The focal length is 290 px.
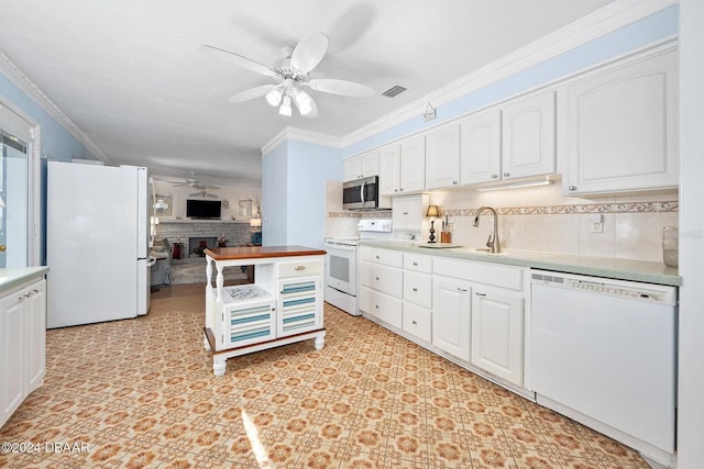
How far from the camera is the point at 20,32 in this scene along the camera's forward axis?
2.06 m

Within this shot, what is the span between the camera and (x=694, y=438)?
1238mm

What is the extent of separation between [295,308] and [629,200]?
2.58m

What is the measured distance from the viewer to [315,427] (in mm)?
1628

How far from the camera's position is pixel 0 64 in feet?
7.73

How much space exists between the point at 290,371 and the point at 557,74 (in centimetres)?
296

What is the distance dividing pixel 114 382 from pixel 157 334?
3.19 ft

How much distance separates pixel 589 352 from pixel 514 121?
1708mm

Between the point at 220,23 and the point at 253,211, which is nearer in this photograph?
the point at 220,23

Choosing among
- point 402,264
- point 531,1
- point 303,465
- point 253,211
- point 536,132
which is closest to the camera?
point 303,465

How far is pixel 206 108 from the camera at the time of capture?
3.47 meters

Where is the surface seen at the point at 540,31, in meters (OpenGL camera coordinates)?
(1.32, 1.42, -2.00)

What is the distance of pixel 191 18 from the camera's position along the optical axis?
75.4 inches

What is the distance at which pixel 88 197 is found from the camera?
3240mm

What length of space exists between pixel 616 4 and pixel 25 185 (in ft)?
16.6

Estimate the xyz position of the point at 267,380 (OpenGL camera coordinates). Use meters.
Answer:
(-0.62, -1.08, -2.12)

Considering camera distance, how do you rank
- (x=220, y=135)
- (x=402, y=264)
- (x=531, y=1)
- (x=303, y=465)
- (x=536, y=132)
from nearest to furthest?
(x=303, y=465) → (x=531, y=1) → (x=536, y=132) → (x=402, y=264) → (x=220, y=135)

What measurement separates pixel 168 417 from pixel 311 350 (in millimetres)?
1170

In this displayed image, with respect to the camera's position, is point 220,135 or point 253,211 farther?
point 253,211

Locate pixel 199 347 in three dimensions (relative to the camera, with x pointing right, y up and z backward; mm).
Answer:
(-1416, -1053, -2670)

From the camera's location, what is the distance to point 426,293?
2609 millimetres

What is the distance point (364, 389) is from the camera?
6.63 ft

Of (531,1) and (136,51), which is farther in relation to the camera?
(136,51)
